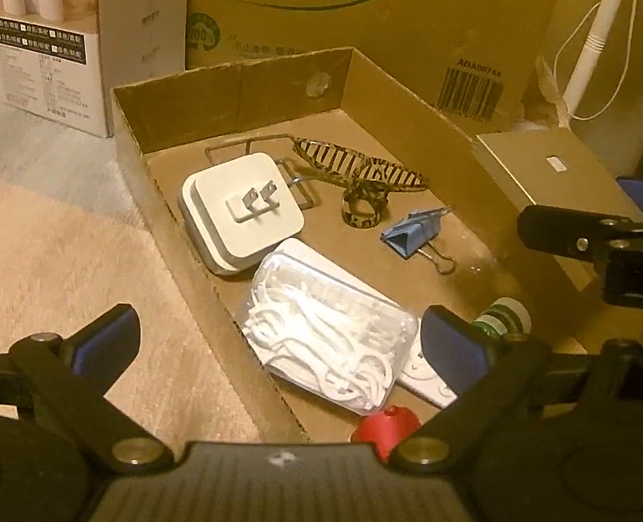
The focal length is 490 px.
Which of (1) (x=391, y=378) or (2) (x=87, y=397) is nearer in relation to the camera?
(2) (x=87, y=397)

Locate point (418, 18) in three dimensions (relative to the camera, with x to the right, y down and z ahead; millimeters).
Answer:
(84, -197, 363)

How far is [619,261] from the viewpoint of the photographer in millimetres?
130

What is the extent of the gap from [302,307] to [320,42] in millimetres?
264

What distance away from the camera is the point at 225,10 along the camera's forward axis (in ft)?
1.283

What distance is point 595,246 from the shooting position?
159 millimetres

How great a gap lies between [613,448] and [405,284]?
0.254 meters

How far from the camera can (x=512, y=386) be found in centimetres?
8.1

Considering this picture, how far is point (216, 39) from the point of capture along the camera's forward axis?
16.36 inches

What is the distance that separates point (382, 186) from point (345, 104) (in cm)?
10.3

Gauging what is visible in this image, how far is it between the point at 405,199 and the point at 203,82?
17.4 centimetres

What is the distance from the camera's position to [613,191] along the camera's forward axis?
0.729 ft

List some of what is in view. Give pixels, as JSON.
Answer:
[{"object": "wire rack", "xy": [256, 151]}, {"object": "shallow cardboard tray", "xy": [190, 236]}]

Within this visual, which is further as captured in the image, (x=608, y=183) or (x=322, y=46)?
(x=322, y=46)

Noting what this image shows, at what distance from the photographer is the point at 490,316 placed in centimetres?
27.0

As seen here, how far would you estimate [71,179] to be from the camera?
1.042 ft

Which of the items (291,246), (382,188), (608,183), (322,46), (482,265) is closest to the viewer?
(608,183)

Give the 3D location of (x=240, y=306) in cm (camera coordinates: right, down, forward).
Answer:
(-4.6, 2.6, 27.6)
